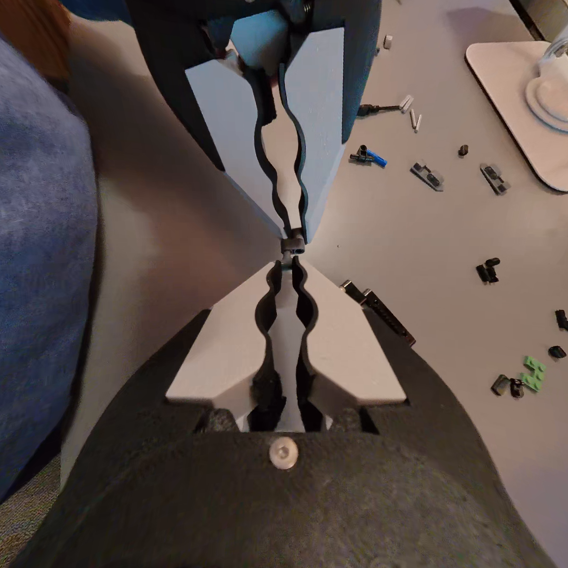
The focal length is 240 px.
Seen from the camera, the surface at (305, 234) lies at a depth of 6.2 inches.
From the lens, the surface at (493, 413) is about 7.4 inches away.
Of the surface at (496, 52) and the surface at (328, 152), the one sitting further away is the surface at (496, 52).
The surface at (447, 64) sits 11.9 inches from the camera.
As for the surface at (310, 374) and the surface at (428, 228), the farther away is the surface at (428, 228).
